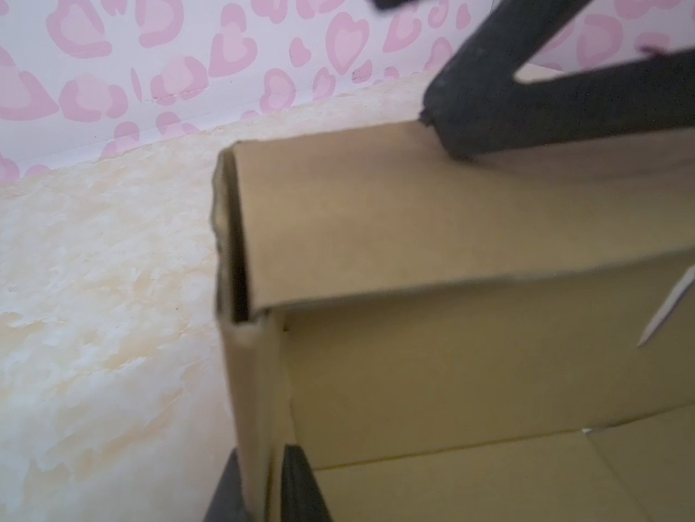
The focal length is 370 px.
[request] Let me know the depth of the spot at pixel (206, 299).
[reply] About 0.244 m.
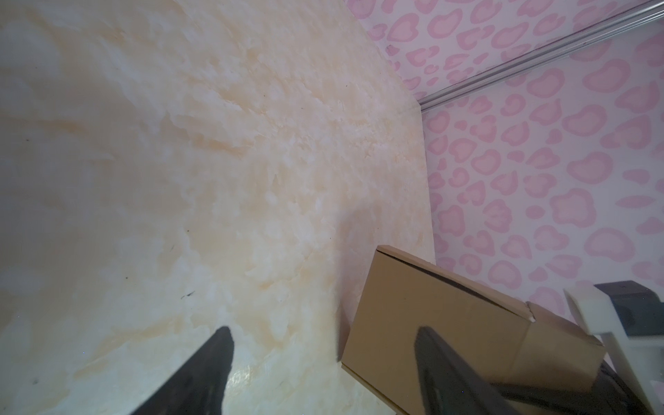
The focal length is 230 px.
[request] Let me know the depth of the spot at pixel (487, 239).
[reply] About 0.667 m.
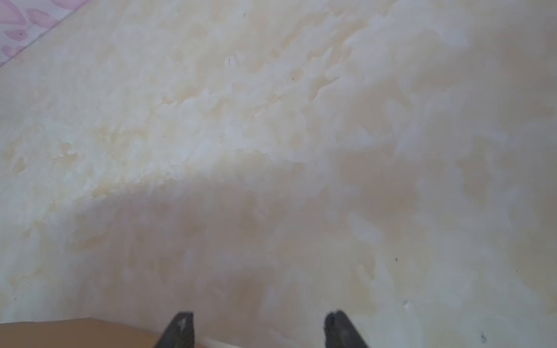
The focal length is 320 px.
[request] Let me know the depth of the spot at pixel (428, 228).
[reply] About 0.206 m.
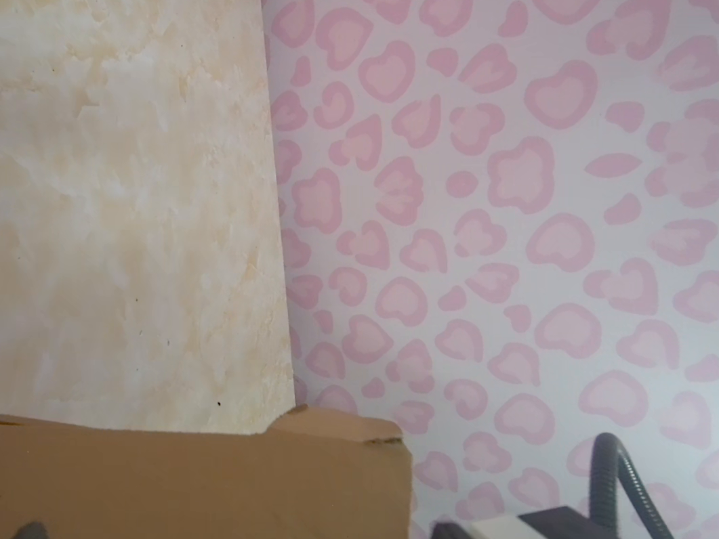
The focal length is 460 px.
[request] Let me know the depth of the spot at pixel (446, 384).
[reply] About 0.725 m.
